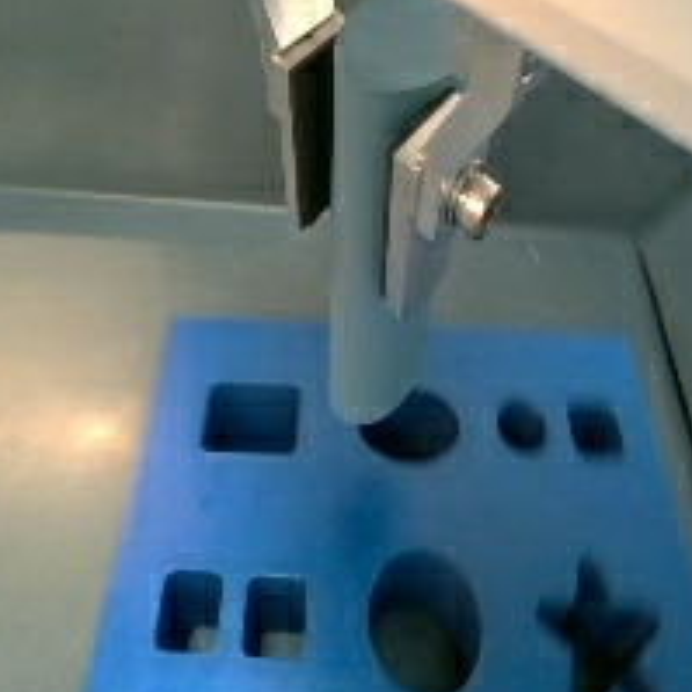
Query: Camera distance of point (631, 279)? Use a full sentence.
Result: Along the camera's viewing axis, point (631, 279) is 36 cm out.
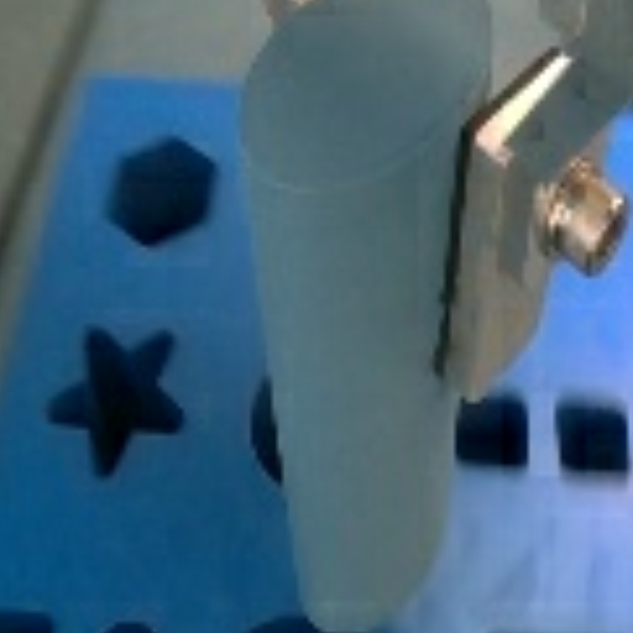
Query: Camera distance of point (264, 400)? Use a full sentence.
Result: Along the camera's viewing axis, point (264, 400) is 27 cm out.
